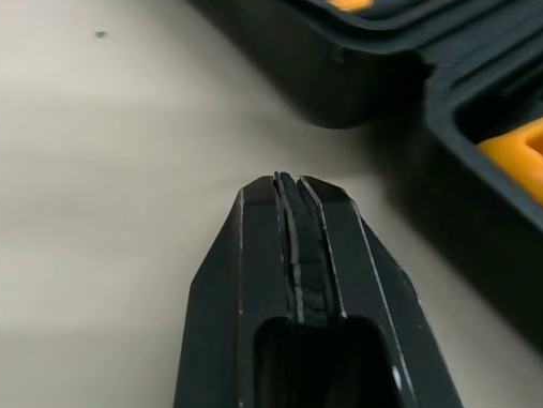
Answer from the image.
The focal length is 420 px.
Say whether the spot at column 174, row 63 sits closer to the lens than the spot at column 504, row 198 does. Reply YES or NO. NO
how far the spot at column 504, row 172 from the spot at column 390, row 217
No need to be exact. approximately 3 cm
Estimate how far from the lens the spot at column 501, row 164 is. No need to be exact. approximately 9 cm
